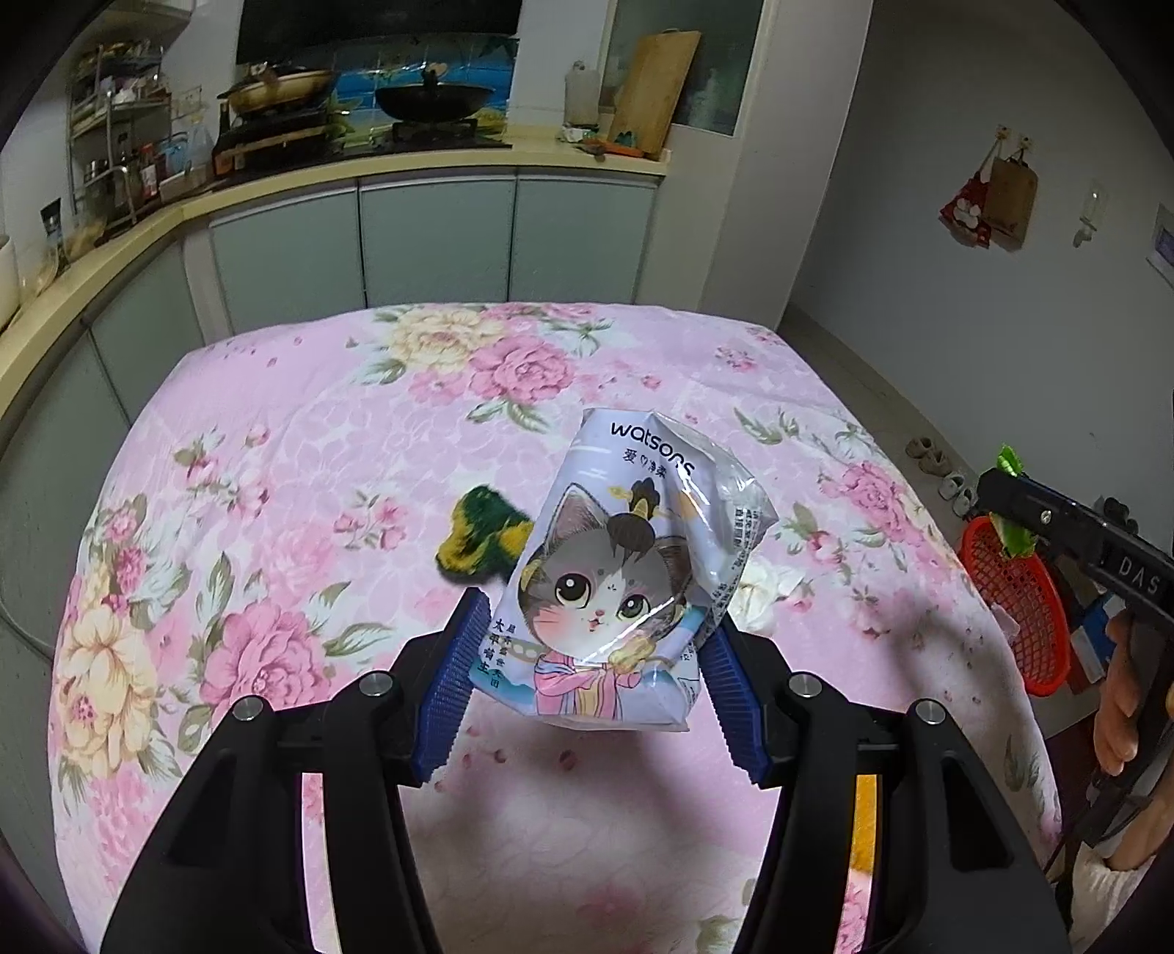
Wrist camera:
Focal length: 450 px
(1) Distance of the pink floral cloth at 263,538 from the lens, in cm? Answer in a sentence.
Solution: The depth of the pink floral cloth at 263,538 is 20.4 cm.
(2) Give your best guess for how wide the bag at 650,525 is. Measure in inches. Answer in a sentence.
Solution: To fit around the bag at 650,525, the fingers should spread 1.8 in.
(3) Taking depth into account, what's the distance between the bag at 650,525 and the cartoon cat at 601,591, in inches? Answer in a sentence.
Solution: Measured point to point, the bag at 650,525 and the cartoon cat at 601,591 are 0.7 in apart.
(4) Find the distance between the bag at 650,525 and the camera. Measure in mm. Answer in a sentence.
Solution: The estimated depth of the bag at 650,525 from the camera is 94 mm.
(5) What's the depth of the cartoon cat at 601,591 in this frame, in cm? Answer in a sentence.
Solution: The z-distance from the camera to the cartoon cat at 601,591 is 9.4 cm.
